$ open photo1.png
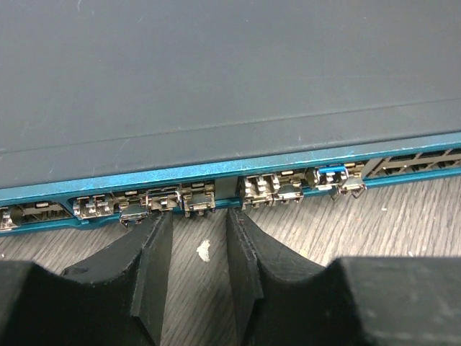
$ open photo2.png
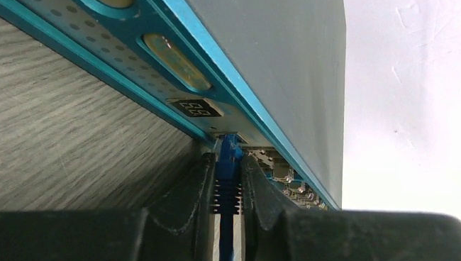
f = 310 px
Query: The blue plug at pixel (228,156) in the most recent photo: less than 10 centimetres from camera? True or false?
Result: false
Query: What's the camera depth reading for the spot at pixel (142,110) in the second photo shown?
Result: Close to 11.1 centimetres.
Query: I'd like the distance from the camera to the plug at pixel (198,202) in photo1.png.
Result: Depth: 13.1 centimetres.
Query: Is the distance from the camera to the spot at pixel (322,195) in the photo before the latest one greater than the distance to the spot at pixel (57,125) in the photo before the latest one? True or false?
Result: true
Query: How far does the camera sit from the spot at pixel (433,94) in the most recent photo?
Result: 55.7 centimetres.
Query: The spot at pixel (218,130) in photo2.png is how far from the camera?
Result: About 13.0 centimetres from the camera.
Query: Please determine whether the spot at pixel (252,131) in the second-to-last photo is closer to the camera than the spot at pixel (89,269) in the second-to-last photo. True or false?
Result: false
